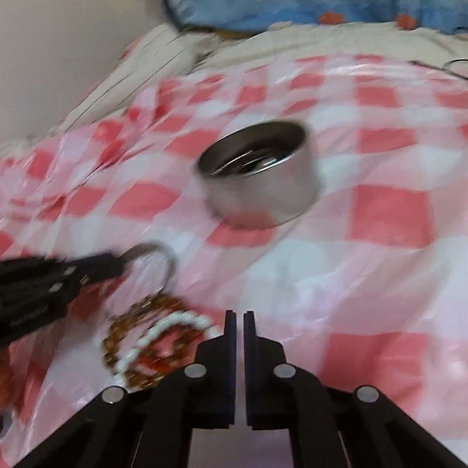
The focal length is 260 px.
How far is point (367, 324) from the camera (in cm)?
12.0
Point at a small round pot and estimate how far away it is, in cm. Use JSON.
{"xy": [259, 174], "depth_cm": 16.8}
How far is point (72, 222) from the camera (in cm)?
26.1
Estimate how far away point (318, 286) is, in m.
0.142
